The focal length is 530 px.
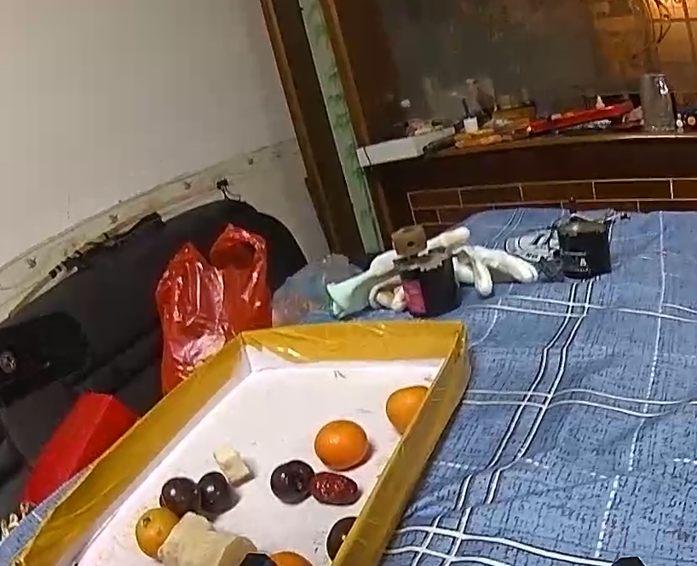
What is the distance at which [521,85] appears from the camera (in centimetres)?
142.9

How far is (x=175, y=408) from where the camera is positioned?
0.43 metres

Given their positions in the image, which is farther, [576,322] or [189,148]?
[189,148]

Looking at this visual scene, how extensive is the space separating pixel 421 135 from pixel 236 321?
807 mm

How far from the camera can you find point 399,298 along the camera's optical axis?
55.9cm

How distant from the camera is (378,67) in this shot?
1.64 m

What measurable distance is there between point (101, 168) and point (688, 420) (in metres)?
1.62

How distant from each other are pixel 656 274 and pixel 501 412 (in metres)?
0.27

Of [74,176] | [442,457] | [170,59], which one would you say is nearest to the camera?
[442,457]

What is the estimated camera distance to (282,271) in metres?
1.62

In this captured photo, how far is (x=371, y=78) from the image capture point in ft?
5.35

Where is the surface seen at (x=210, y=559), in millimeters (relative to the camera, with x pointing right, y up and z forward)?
(-78, -139, 241)

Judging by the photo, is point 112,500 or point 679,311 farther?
point 679,311

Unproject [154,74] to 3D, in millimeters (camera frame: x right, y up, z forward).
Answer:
(-669, 742, 1612)

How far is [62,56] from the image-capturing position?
135.6 centimetres

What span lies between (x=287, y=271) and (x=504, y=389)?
131.5cm

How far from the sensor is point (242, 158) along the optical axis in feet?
6.19

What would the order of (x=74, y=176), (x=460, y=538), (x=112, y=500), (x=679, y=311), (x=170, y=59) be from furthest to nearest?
1. (x=170, y=59)
2. (x=74, y=176)
3. (x=679, y=311)
4. (x=112, y=500)
5. (x=460, y=538)

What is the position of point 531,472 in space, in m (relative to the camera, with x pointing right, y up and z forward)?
(0.103, -0.105, 0.268)

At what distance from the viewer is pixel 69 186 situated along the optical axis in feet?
4.57

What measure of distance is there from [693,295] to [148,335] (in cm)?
122.5

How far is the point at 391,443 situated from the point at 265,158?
5.771 ft

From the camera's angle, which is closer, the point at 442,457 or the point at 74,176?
the point at 442,457
